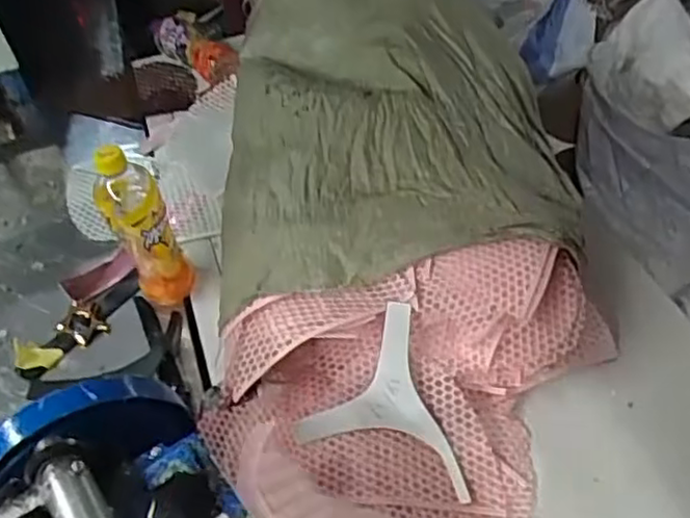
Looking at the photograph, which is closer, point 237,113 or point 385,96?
point 385,96

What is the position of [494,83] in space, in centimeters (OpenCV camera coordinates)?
(19.9, -23.3, 95.5)

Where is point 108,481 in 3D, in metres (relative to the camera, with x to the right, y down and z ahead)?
(-0.165, 0.155, 0.500)

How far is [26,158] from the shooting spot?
3.791ft

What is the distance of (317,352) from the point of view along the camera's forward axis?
77.3cm

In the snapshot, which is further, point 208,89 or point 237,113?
point 208,89

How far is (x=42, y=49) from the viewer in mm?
1156

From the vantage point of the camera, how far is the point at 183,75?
1.178 meters

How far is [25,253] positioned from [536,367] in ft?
2.226

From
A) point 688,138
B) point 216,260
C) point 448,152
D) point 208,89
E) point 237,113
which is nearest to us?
point 448,152

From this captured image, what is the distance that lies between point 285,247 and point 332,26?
0.438 metres

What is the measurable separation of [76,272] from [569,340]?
1.955 feet

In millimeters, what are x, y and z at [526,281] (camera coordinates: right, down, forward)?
(178, 22, 705)

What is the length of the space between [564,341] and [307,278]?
269 millimetres

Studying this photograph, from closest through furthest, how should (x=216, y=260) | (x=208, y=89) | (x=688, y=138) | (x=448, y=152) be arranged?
1. (x=448, y=152)
2. (x=216, y=260)
3. (x=208, y=89)
4. (x=688, y=138)

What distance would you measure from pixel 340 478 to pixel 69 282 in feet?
1.418

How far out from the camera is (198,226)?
961mm

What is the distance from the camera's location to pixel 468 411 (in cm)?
71.8

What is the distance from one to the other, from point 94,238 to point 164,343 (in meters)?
0.212

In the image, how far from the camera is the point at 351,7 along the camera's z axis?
3.353ft

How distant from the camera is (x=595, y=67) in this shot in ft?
5.180

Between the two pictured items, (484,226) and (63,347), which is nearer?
(484,226)

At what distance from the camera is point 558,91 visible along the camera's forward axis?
1.561 metres
